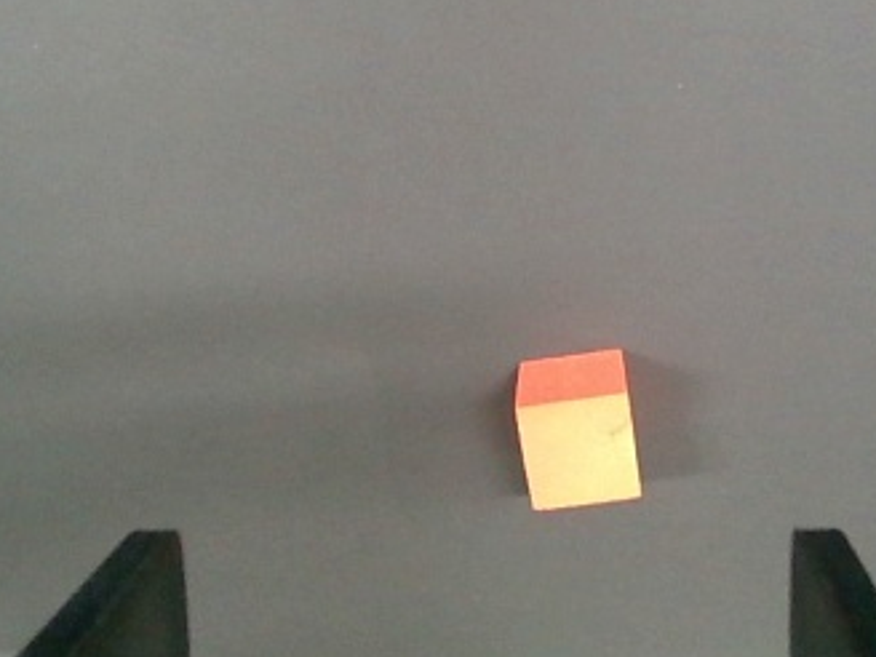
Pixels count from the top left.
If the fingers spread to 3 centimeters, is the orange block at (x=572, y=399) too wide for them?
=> Yes
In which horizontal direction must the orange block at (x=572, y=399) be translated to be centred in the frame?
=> Left
